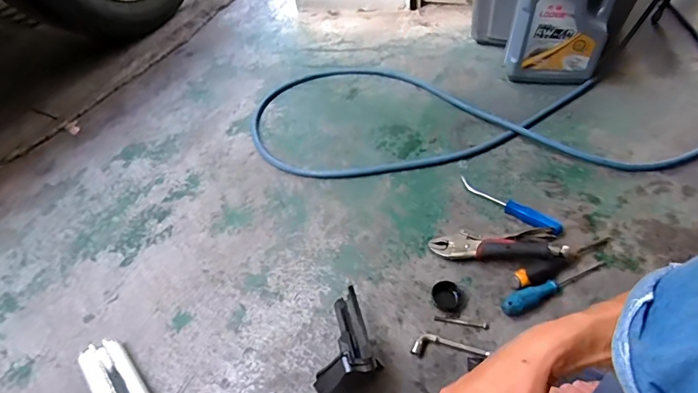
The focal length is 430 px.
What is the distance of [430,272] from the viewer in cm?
68.8

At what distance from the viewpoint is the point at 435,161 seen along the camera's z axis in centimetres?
84.0

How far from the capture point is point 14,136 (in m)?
1.190

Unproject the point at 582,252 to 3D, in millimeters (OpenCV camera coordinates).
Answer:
(387, 93, 668)

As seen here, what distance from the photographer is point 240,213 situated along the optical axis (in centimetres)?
84.2

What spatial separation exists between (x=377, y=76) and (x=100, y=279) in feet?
2.326

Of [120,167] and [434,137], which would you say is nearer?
[434,137]

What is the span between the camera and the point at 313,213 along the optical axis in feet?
2.647

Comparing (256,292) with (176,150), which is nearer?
(256,292)

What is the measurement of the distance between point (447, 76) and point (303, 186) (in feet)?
1.498

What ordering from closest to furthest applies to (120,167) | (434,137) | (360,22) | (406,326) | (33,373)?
(406,326) < (33,373) < (434,137) < (120,167) < (360,22)

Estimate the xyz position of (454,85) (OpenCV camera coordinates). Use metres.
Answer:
(0.258, -0.265, 1.010)

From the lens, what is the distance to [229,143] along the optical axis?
1012mm

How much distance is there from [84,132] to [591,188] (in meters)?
1.182

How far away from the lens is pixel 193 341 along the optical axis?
2.208 feet

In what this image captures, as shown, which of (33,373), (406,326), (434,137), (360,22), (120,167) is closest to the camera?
(406,326)

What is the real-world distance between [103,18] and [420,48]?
2.900ft

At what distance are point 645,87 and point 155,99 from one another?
1.216 m

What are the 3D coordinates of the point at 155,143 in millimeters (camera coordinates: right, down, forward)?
(-436, -123, 1066)

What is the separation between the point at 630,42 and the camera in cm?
103.7

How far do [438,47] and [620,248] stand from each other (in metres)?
0.702

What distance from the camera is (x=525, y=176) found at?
800 millimetres
